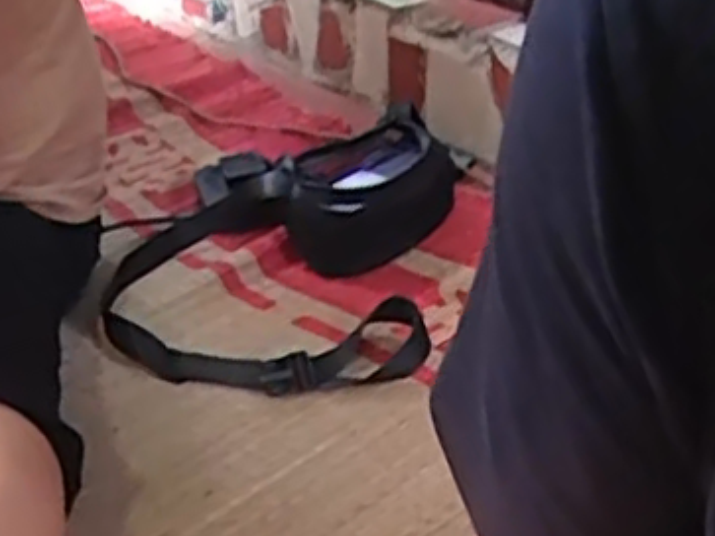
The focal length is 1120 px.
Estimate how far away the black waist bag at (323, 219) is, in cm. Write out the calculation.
Edges: (106, 226), (440, 226)
True span ~ 29.0 cm
Span in the image = 440 - 106 = 334 px
Depth = focal length * true span / span in the image = 1120 * 29.0 / 334 = 97.2 cm
